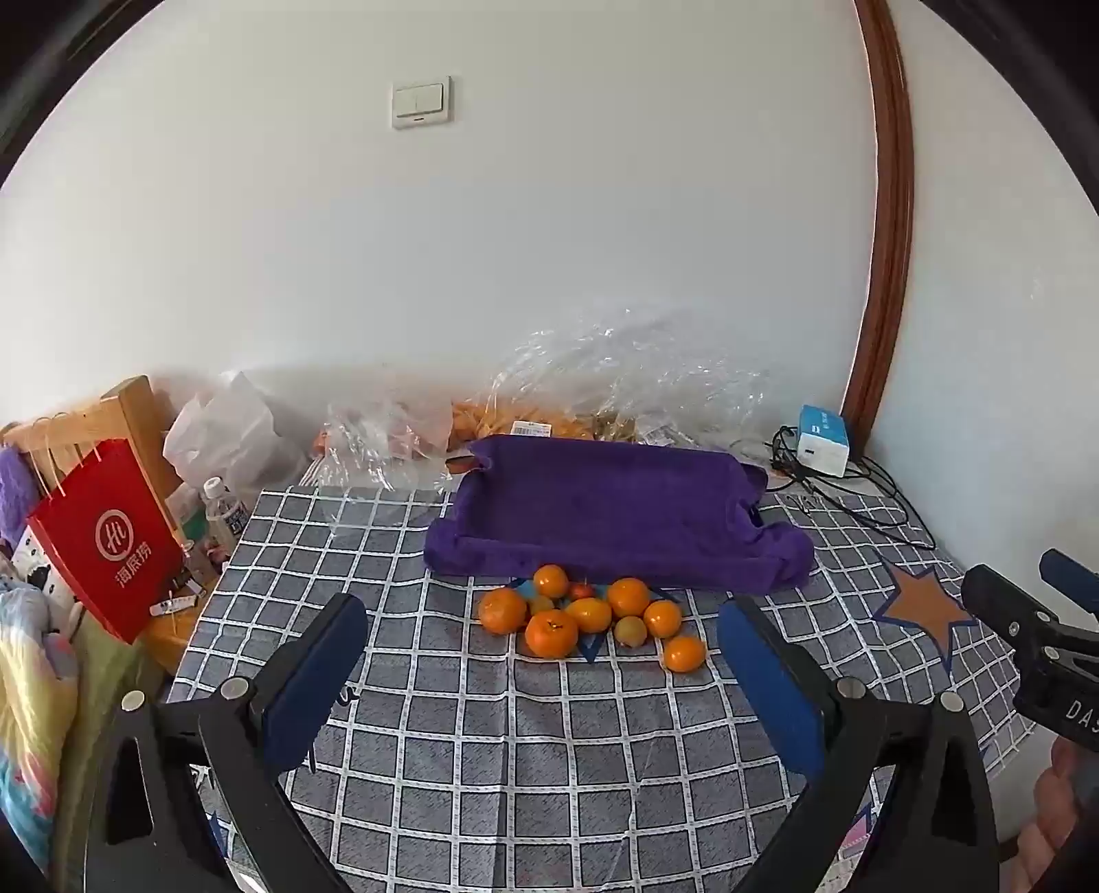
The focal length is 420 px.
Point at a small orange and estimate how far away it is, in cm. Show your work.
Location: (627, 593)
Opposite edges: (606, 598), (650, 596)
Size in pixels = sqrt((650 - 606)**2 + (598 - 596)**2) = 44 px
True size ~ 3.9 cm
Distance from the camera = focal length * true size / size in pixels = 420 * 3.9 / 44 = 37.2 cm
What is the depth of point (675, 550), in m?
0.43
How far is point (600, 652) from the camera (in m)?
0.33
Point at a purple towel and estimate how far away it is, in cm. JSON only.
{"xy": [661, 516], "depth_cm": 47.7}
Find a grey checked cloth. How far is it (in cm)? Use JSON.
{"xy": [474, 764], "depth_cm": 24.3}
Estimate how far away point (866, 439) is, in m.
0.66
